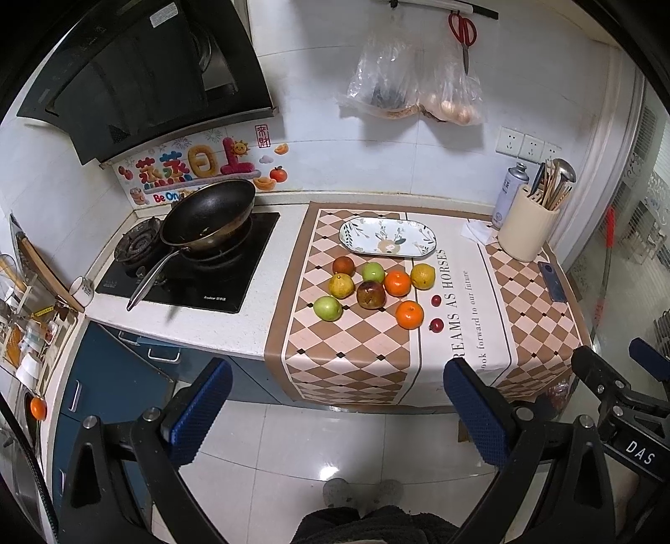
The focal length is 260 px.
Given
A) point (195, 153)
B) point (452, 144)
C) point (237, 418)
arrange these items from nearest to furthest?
point (452, 144) < point (195, 153) < point (237, 418)

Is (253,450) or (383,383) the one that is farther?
(253,450)

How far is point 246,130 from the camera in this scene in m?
0.679

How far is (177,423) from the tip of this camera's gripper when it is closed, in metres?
0.086

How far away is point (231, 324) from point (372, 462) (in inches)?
36.91

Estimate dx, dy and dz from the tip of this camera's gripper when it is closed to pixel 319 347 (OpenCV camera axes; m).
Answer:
(-0.037, 0.102, 0.408)

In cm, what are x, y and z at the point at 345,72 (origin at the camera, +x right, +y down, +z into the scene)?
(2.3, -57.3, 52.0)

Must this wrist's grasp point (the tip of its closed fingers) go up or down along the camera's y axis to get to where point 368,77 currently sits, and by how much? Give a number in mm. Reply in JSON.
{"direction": "up", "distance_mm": 502}

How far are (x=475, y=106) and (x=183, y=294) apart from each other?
0.942m

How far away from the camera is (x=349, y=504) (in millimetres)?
798

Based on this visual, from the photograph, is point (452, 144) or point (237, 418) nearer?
point (452, 144)

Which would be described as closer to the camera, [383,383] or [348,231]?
[383,383]

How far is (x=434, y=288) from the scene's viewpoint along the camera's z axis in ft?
2.043

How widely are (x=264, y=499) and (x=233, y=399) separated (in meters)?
0.553

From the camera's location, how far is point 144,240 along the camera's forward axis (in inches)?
31.18

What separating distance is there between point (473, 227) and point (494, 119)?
1.228 feet

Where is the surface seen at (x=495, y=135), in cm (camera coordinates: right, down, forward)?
(49.3, -46.2, 58.7)

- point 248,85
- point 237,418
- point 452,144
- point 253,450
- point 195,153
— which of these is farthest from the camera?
point 237,418

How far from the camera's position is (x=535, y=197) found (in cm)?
55.5

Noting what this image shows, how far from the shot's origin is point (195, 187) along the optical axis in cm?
86.0

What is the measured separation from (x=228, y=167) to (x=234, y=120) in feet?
0.812

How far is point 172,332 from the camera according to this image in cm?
57.1

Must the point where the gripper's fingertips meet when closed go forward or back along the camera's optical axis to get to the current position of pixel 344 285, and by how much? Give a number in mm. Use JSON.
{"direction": "forward", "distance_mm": 461}

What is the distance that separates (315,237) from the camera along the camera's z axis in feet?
2.507

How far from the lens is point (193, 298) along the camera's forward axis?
634 millimetres

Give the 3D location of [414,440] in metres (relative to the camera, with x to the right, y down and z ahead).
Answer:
(0.376, 0.753, 1.037)

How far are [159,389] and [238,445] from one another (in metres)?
0.515
